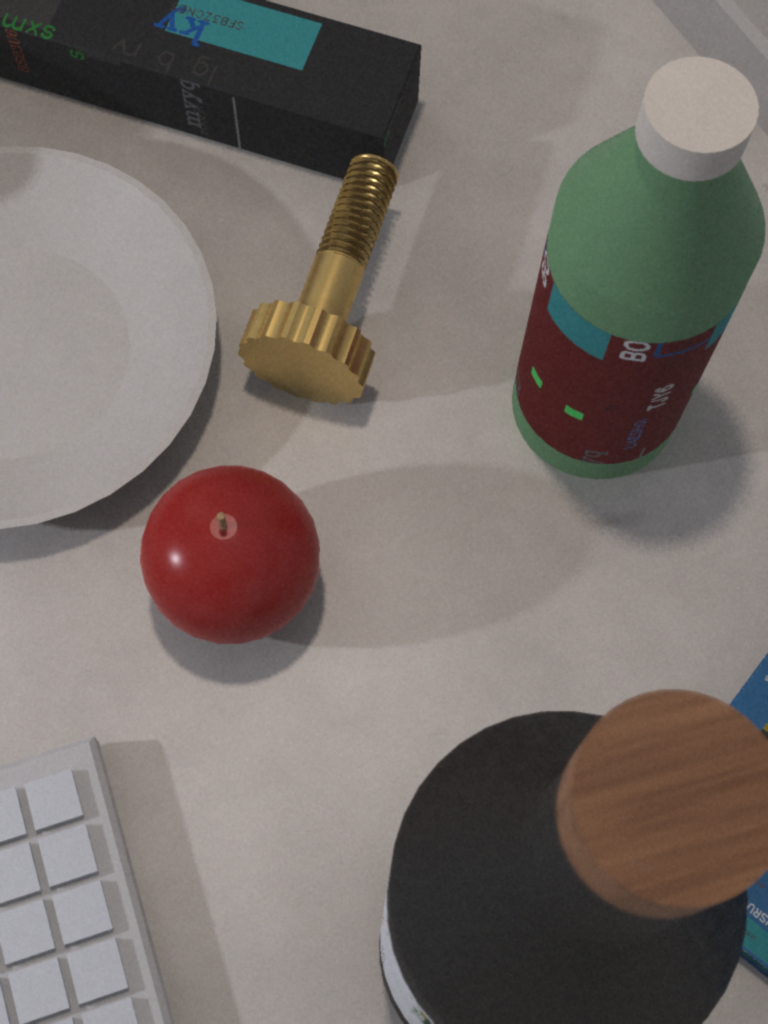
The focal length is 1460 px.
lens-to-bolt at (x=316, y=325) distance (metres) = 0.510
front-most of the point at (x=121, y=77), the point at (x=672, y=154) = point at (x=672, y=154)
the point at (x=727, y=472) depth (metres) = 0.545
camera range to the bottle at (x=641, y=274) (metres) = 0.415
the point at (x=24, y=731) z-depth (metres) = 0.506
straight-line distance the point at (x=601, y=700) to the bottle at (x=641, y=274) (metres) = 0.166
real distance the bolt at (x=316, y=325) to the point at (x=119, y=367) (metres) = 0.087
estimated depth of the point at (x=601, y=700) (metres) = 0.513
